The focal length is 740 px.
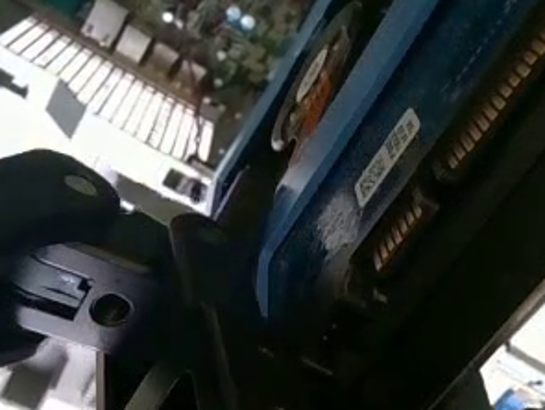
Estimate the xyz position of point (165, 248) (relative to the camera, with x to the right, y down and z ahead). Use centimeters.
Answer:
(-1.7, 0.7, 11.6)

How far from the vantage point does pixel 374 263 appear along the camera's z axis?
106mm

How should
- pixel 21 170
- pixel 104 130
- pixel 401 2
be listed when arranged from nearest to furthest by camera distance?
1. pixel 21 170
2. pixel 401 2
3. pixel 104 130

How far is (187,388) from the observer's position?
0.09 meters

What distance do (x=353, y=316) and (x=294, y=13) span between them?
0.35m

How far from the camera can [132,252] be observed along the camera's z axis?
0.11 m

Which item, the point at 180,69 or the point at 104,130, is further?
the point at 180,69

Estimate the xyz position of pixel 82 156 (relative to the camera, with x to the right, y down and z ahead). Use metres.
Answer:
(-0.079, -0.020, 0.309)

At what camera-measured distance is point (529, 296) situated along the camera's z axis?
0.320 feet

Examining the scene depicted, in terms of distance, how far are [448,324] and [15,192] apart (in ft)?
0.21

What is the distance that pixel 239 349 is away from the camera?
9.1cm

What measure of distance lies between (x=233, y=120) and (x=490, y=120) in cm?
33.9

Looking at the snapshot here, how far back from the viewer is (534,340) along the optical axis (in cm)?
34.9

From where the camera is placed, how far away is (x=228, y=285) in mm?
111

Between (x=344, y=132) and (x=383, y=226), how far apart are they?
27 mm

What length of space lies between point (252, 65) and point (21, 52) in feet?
0.52

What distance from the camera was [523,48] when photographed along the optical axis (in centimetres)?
9.2

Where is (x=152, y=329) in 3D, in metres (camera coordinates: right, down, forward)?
(-0.018, 0.019, 0.112)

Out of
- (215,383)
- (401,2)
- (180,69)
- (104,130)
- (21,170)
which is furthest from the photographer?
(180,69)

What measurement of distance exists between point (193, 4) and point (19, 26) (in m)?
0.10

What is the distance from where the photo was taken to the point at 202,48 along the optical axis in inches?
17.24

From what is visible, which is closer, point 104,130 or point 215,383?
point 215,383

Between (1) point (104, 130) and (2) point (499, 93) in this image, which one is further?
(1) point (104, 130)
